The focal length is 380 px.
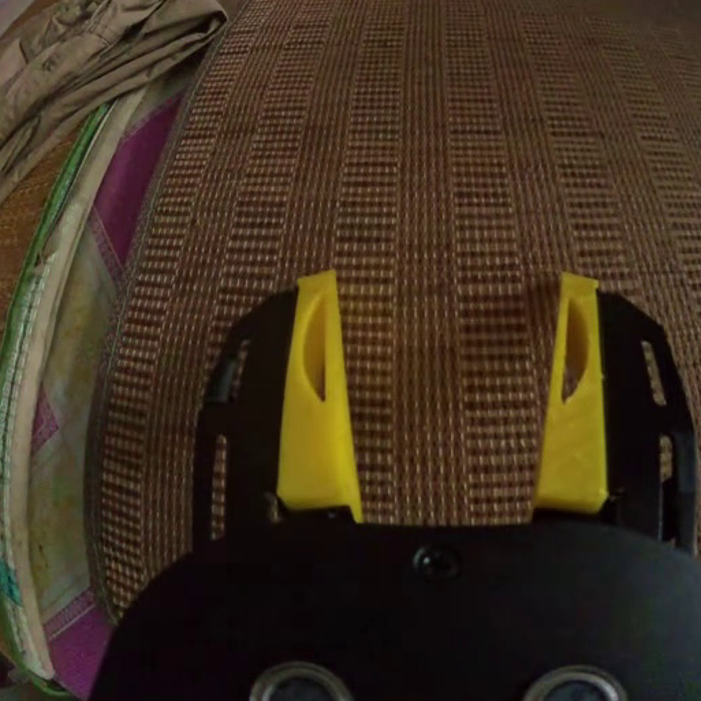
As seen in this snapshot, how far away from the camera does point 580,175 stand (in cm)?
12.0

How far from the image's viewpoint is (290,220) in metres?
0.139

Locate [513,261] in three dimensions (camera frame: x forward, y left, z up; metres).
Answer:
(0.118, -0.054, 0.029)

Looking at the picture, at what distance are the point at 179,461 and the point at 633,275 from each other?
169mm

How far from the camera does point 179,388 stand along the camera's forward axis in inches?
5.19

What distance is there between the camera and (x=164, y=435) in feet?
0.423

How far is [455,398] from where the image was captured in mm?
112

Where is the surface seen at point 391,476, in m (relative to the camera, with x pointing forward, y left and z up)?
(0.111, -0.011, -0.037)

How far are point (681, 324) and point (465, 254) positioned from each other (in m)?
0.083

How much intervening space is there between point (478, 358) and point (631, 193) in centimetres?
9.5

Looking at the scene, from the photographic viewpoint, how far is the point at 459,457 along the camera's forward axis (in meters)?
0.108

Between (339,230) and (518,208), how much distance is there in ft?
0.218

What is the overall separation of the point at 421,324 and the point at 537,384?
4.1cm

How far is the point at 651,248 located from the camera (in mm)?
108

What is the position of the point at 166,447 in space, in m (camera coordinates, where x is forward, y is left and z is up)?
(0.128, 0.064, -0.035)

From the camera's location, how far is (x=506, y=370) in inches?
4.36

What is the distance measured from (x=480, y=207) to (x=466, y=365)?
0.193 ft

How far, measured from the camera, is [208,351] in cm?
13.3
